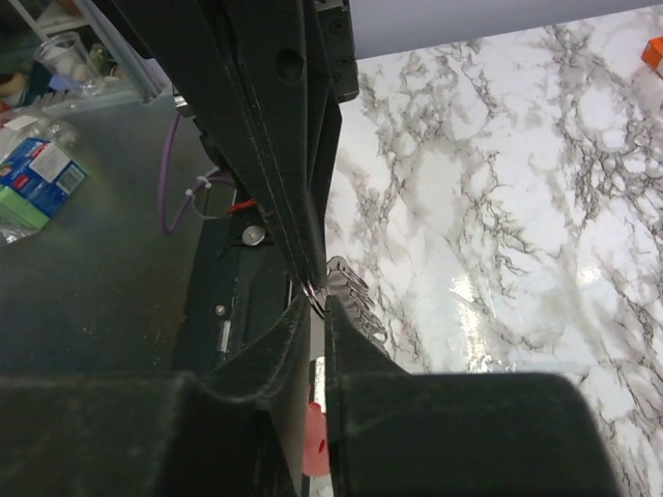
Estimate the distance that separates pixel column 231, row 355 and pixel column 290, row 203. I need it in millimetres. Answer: around 333 millimeters
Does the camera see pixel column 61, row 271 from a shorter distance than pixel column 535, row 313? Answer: no
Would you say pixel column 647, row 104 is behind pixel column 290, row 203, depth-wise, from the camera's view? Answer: yes
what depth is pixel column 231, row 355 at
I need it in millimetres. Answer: around 431 millimeters
